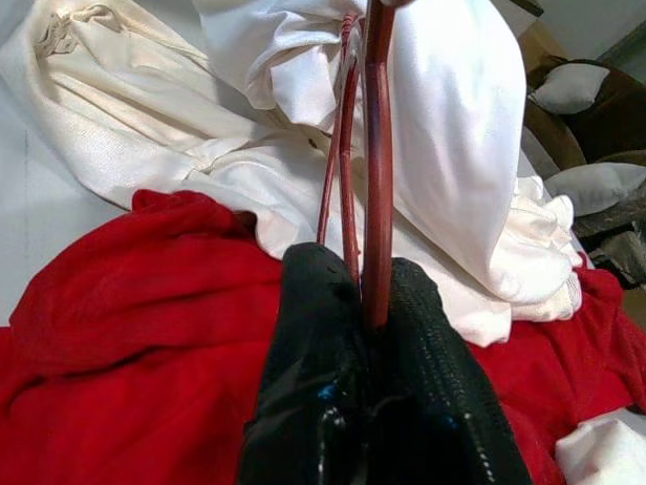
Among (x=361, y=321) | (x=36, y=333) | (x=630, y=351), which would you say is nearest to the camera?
(x=361, y=321)

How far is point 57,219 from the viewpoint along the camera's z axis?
245mm

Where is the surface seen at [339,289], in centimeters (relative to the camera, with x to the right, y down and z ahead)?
(0.3, 0.8, 7.3)

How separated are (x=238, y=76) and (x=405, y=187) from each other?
0.410ft

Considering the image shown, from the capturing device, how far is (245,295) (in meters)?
0.214

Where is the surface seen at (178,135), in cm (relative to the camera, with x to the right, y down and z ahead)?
(-9.8, -7.2, 28.5)

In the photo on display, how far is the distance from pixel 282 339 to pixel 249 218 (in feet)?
0.628

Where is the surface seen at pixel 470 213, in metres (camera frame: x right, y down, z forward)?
(0.087, -0.017, 0.246)

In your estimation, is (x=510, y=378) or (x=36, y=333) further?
(x=510, y=378)

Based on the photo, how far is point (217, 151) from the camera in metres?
0.289

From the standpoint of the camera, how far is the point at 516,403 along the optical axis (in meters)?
0.309

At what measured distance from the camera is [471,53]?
0.694ft

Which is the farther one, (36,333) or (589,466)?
(589,466)

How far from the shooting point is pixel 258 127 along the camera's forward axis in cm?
30.6

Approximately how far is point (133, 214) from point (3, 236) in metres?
0.087

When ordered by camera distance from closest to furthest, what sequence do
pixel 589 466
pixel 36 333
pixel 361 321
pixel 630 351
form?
pixel 361 321
pixel 36 333
pixel 589 466
pixel 630 351

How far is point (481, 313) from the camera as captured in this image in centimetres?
28.9

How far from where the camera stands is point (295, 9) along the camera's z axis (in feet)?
0.678

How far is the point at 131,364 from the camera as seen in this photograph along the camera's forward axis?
0.183m

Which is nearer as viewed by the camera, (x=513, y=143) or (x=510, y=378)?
(x=513, y=143)

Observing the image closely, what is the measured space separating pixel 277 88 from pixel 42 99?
0.148 metres

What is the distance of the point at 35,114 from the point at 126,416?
19.8 centimetres

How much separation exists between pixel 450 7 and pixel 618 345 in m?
0.405
